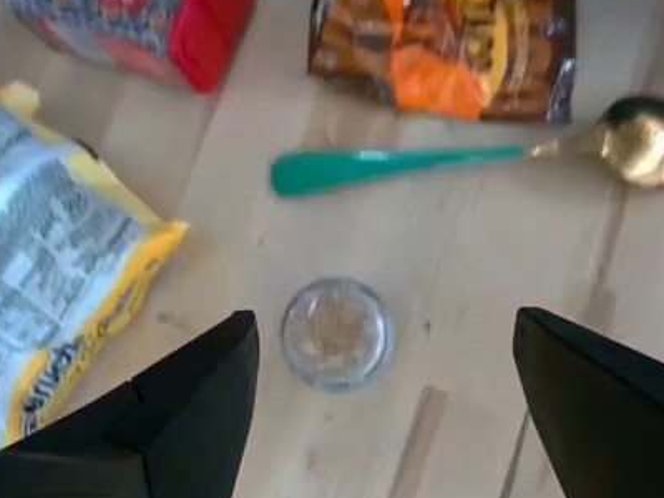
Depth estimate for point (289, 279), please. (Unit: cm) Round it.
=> Looks like 24 centimeters.
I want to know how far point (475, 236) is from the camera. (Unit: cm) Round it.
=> Depth: 24 centimeters.
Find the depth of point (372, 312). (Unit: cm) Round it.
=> Its depth is about 19 centimeters.
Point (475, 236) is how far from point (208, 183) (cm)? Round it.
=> Roughly 12 centimeters.
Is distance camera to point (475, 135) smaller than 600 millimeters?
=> Yes.
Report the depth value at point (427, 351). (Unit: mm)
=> It's roughly 232 millimeters from the lens.
